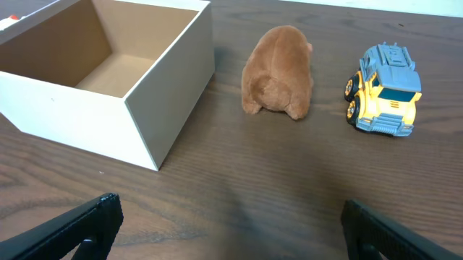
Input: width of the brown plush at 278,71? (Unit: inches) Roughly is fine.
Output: approx. 3 inches
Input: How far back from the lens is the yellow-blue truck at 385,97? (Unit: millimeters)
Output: approx. 245 millimeters
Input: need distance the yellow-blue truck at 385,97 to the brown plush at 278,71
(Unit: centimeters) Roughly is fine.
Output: approx. 12 centimeters
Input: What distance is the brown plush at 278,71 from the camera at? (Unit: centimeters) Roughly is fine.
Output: approx. 25 centimeters
